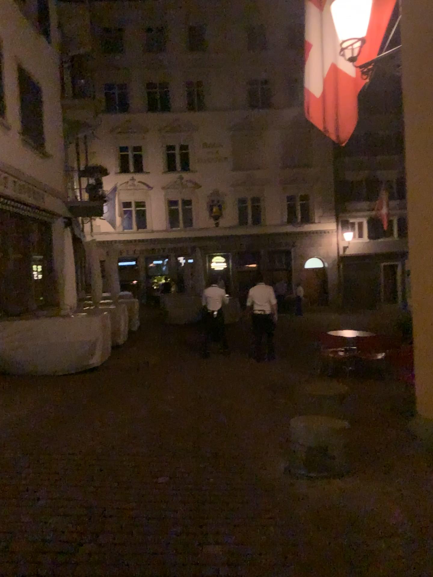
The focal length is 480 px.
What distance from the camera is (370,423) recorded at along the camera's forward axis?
4758 millimetres

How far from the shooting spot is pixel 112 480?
3.71 meters

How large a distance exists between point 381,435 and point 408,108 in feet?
9.89

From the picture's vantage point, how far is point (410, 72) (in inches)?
167

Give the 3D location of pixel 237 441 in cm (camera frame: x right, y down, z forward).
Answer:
(20, 153, 460)

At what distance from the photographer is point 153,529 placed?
3.02 metres

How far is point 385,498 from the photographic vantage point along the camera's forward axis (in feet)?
10.9

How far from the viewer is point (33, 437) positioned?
184 inches

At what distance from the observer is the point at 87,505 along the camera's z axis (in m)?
3.31

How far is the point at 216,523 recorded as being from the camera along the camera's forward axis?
10.2 feet

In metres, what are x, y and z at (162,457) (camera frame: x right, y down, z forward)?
(-0.46, 1.53, 4.19)

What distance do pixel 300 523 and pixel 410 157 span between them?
128 inches

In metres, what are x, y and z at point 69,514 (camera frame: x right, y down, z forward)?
(-0.97, 1.54, 3.19)

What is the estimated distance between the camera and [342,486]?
3.52 m
